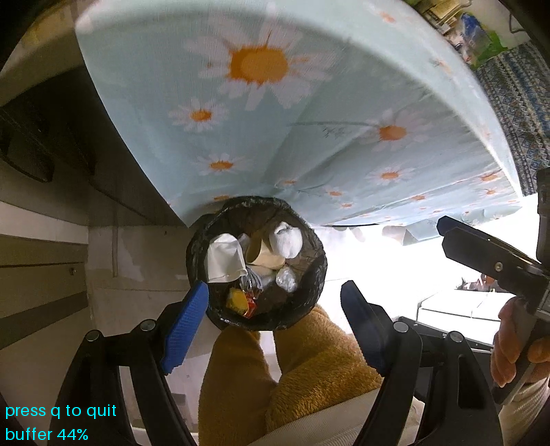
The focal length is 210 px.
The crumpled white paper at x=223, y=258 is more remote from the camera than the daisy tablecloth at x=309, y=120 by 0.271 m.
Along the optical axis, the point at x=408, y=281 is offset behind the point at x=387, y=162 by 1.020 m.
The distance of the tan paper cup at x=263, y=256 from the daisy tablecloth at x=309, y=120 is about 0.322 m.
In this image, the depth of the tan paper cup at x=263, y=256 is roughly 0.416 m.
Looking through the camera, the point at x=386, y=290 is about 1.126 m away.
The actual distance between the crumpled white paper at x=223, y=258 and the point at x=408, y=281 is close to 1.313 m.
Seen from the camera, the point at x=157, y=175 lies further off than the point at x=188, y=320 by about 0.097 m.
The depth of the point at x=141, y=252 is 0.745 m.
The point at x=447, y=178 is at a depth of 0.192 m.
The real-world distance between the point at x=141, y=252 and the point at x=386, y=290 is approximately 1.307 m.
